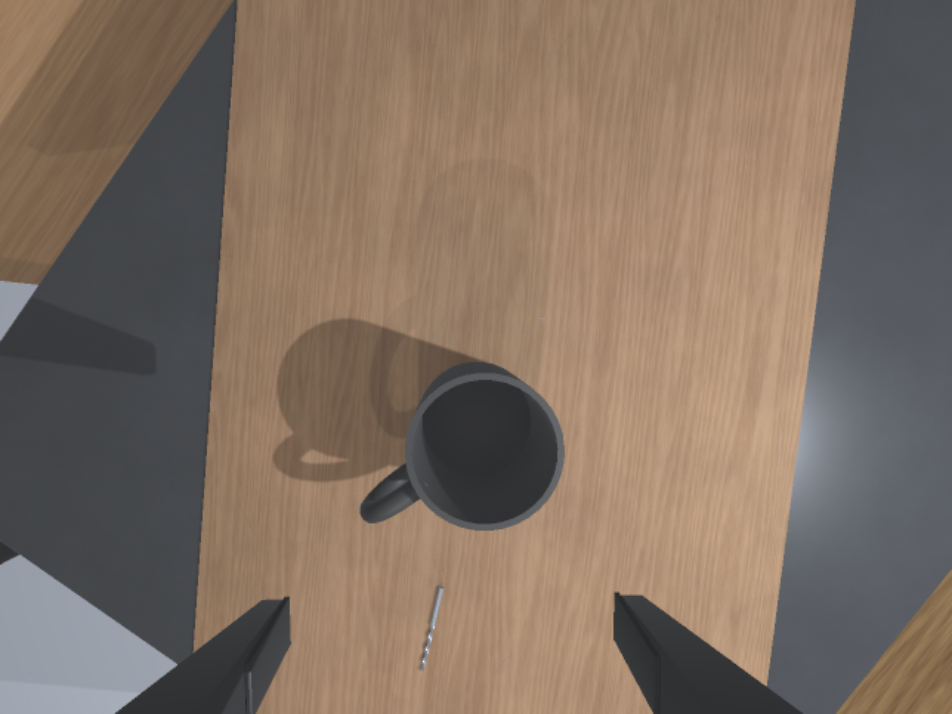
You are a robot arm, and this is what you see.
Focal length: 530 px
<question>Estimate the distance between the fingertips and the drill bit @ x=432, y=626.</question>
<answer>218 mm</answer>
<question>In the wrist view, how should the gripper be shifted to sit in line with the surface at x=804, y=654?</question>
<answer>right: 213 mm; down: 128 mm</answer>
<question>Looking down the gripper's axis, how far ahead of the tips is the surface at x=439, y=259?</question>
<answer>191 mm</answer>
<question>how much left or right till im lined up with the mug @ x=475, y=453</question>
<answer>right: 14 mm</answer>
